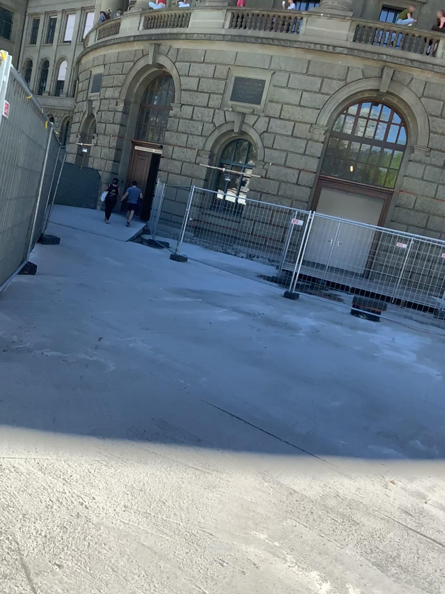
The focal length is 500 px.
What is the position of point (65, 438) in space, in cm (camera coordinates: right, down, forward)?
(-85, 76, 265)

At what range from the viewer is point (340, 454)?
334 centimetres

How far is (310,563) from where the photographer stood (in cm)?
216

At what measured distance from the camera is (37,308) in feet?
16.0

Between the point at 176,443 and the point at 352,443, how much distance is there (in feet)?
4.54

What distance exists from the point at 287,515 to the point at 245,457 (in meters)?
0.55

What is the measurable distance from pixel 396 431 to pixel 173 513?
2.41 meters

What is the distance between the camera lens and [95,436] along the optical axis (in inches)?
109

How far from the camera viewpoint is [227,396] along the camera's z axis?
154 inches

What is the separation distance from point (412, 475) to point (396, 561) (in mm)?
1045

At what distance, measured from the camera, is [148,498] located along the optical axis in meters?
2.32

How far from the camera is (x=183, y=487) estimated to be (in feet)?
8.17

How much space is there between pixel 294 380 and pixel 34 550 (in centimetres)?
326

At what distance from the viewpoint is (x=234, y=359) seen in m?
4.98

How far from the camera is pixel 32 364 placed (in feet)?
11.7

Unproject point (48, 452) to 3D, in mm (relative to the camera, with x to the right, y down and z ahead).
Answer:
(-873, 784, 2482)

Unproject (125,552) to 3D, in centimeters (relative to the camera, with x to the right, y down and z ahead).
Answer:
(-38, 100, 194)
